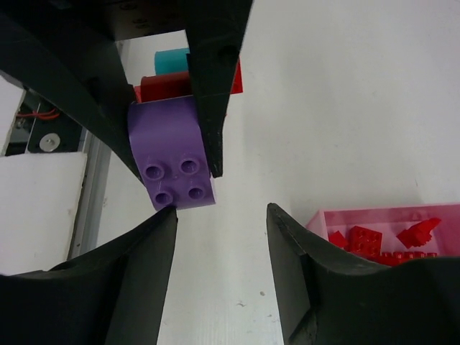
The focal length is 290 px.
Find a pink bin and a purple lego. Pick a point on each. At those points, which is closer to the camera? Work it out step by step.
Pink bin: pixel (390, 222), depth ≈ 35.0 cm
Purple lego: pixel (165, 134), depth ≈ 12.5 cm
Depths: 12.5 < 35.0
Closer to the camera: purple lego
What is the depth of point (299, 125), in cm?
41.7
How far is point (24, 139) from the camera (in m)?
0.43
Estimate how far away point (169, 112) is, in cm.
12.7
